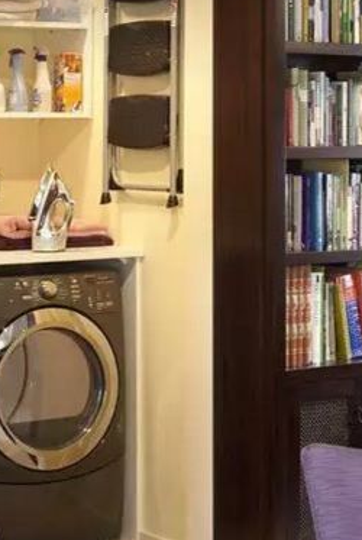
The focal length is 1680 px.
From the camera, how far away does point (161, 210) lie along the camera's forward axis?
549 centimetres

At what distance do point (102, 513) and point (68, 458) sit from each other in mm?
268

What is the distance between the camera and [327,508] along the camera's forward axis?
2.50 m

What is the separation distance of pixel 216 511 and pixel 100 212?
1.29 m

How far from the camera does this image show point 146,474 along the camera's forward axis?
5677mm

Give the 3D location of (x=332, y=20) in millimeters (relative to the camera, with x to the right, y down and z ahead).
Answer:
(450, -739, 5047)

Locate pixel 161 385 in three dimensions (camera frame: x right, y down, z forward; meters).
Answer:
(-0.07, 0.39, 5.58)

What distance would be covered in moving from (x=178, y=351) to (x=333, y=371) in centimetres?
68

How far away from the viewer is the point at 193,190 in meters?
5.10

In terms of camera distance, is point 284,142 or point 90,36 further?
point 90,36

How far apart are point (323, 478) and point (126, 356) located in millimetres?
3216

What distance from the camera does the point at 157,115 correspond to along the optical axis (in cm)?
536

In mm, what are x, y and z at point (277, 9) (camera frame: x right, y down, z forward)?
(272, -735, 4796)

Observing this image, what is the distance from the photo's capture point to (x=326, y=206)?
5.03 m

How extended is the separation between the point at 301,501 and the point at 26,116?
1700 millimetres

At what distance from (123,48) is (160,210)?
54 cm

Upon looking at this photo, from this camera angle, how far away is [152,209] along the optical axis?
554cm

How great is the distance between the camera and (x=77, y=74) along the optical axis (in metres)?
5.86

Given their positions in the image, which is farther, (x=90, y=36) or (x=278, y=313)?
(x=90, y=36)

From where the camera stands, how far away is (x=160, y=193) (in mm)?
5472
